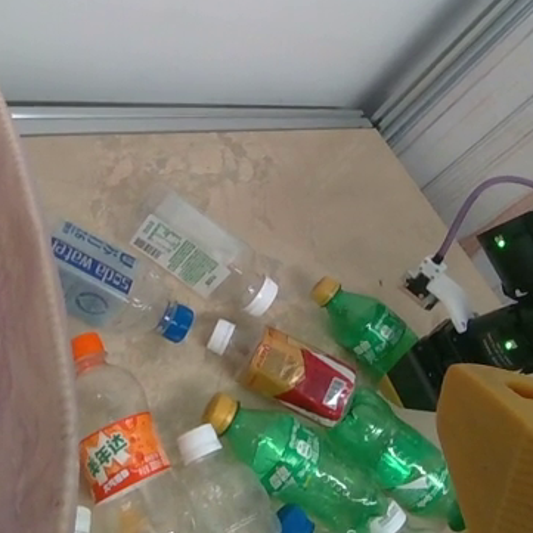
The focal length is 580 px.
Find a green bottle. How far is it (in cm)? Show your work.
Location: (368, 328)
Edge pixels: (319, 281), (397, 359)
Apparent size = √((397 − 319)² + (359 − 281)²) = 110 px
True size ≈ 10.9 cm
Distance from the camera = focal length × true size / apparent size = 580 × 10.9 / 110 = 57.5 cm
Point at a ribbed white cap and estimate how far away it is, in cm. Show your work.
Location: (201, 439)
Edge pixels: (180, 451), (216, 434)
Apparent size = √((216 − 180)² + (451 − 434)²) = 40 px
True size ≈ 3.0 cm
Distance from the camera = focal length × true size / apparent size = 580 × 3.0 / 40 = 43.5 cm
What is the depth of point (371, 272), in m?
0.720
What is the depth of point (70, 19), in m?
0.626
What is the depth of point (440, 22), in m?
0.916
